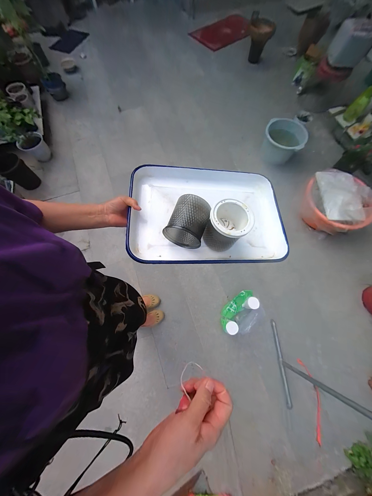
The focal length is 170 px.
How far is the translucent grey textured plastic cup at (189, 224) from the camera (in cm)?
44.4
